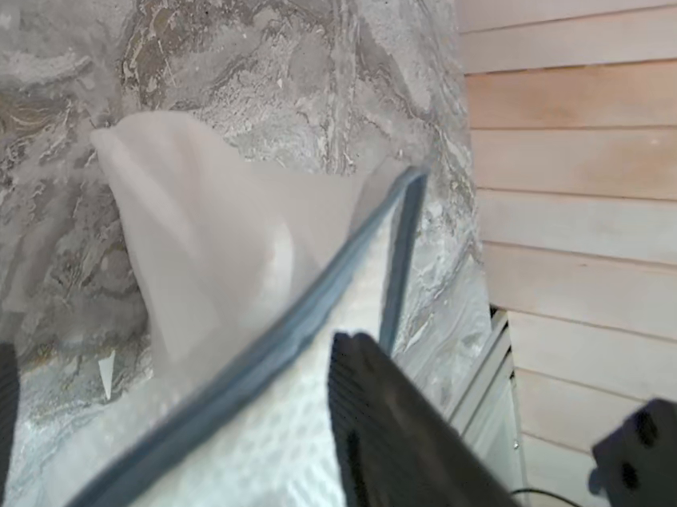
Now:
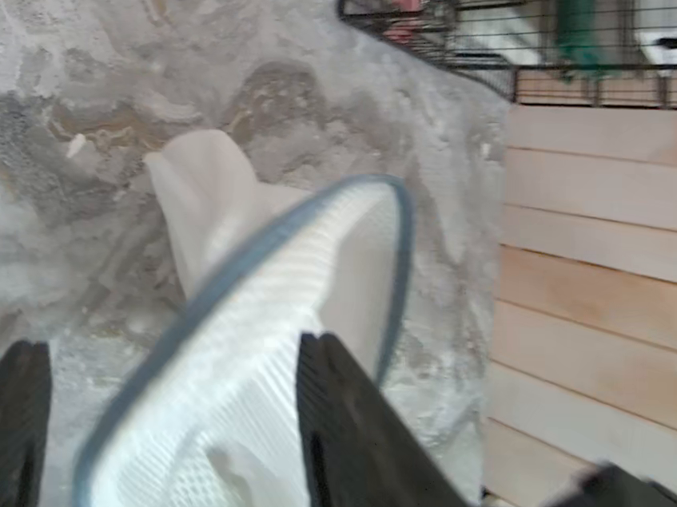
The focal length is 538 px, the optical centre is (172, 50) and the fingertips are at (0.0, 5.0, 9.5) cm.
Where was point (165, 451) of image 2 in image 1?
out of view
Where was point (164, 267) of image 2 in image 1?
[91, 258]
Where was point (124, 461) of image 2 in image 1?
out of view
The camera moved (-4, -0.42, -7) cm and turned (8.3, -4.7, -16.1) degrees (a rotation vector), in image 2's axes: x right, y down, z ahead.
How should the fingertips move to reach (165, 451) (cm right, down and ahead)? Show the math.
Same point in image 1: out of view, so can't triangulate
Depth by eye ~ 15.2 cm
Right of the camera ~ -0.2 cm
Down from the camera ~ 10.6 cm
From the fingertips = (right, down, depth) - fingertips = (-0.2, 10.6, 15.2) - (0.0, 5.0, 9.5) = (-0.2, 5.6, 5.7) cm
Between the fingers? no
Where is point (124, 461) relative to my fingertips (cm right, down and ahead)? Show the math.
Same point in image 1: out of view, so can't triangulate
Depth by eye ~ 14.6 cm
Right of the camera ~ -1.3 cm
Down from the camera ~ 10.5 cm
From the fingertips = (right, down, depth) - fingertips = (-1.3, 10.5, 14.6) - (0.0, 5.0, 9.5) = (-1.3, 5.5, 5.1) cm
Between the fingers? no
